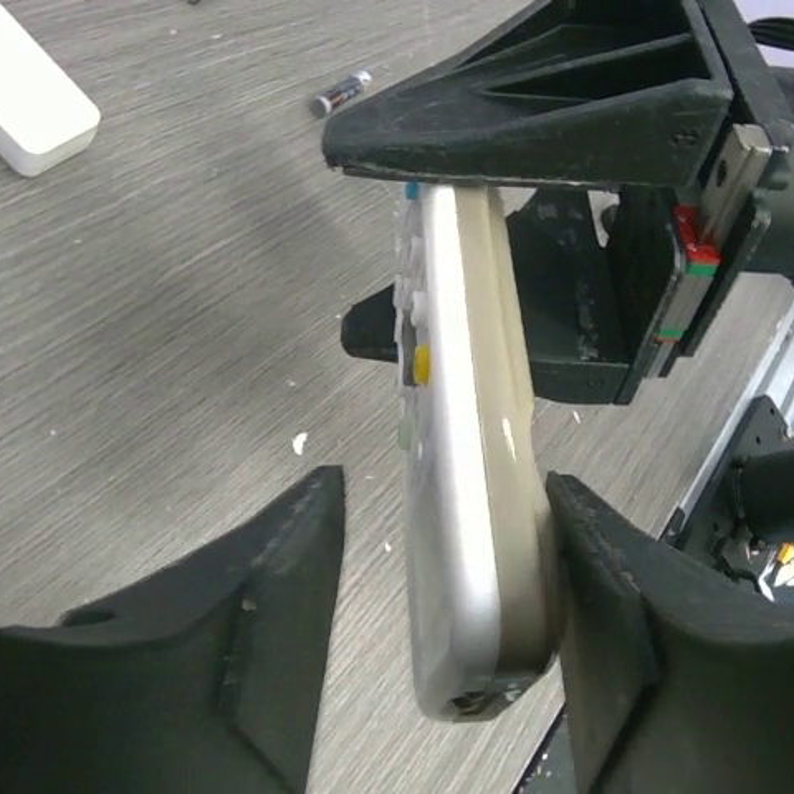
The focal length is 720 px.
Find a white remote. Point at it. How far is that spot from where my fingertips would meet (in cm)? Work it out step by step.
Where the fingertips would meet: pixel (439, 487), depth: about 14.9 cm
White remote: pixel (482, 545), depth: about 10.9 cm
Ahead = object depth - fingertip depth = 10.9 - 14.9 = -4.0 cm
Right of the fingertips: about 0.7 cm
Down from the fingertips: about 0.4 cm
Straight-line distance = sqrt(ahead^2 + right^2 + down^2) = sqrt((-4.0)^2 + 0.7^2 + 0.4^2) = 4.1 cm
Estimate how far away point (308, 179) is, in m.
0.36
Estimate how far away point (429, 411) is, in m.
0.12
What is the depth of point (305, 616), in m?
0.11
